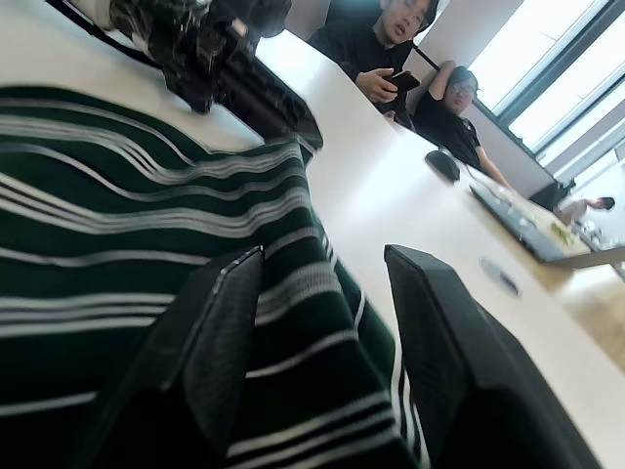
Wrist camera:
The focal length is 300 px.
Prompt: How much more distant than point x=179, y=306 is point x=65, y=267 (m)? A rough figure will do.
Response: Around 0.04 meters deeper.

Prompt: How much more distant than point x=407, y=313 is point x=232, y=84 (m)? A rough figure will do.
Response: Around 0.13 meters deeper.

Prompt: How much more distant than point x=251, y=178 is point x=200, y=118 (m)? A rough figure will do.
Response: Around 0.06 meters deeper.

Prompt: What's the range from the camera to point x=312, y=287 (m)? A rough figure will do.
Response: 0.11 meters, roughly.

